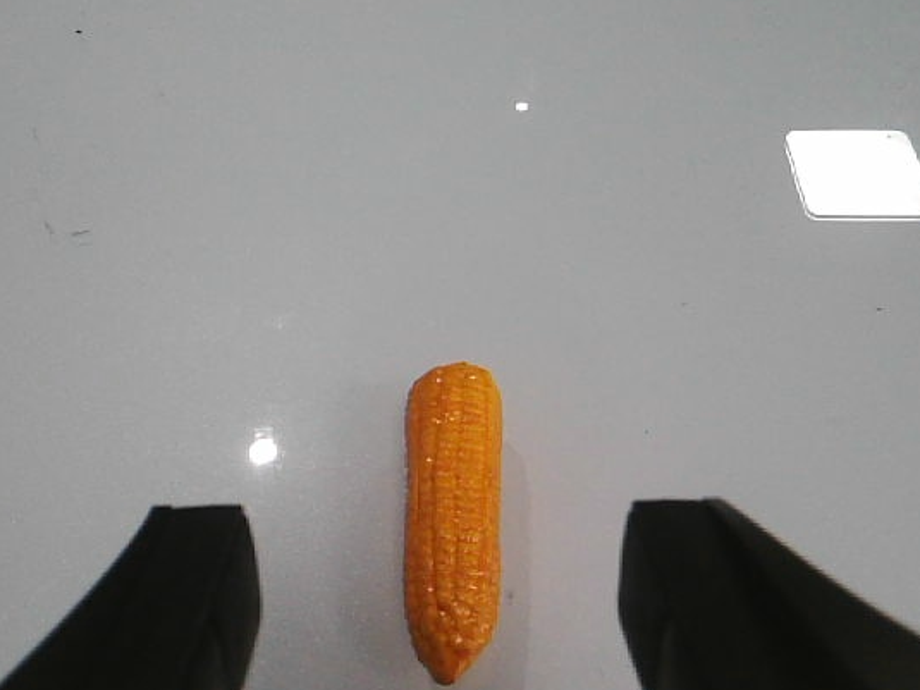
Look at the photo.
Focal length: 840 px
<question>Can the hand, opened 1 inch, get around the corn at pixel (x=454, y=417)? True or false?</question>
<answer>false</answer>
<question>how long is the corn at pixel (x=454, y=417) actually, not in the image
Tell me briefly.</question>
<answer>The longest side of the corn at pixel (x=454, y=417) is approximately 5.2 inches.</answer>
